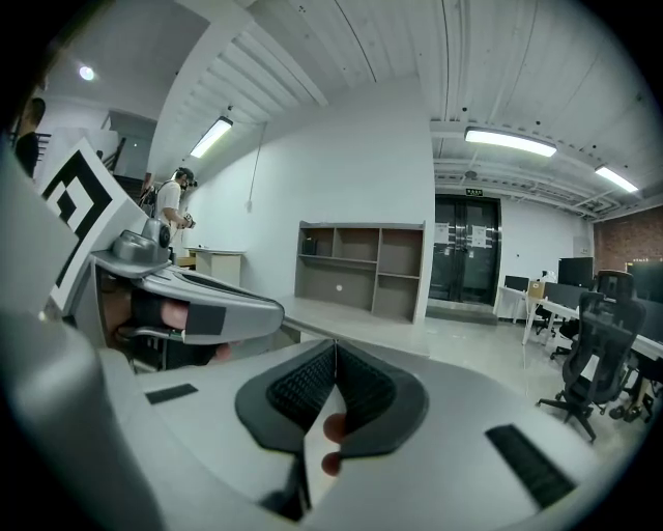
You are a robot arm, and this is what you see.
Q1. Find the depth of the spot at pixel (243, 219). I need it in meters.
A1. 1.734

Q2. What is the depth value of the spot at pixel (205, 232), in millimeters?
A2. 2318

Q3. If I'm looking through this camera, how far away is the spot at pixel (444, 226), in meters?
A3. 2.991

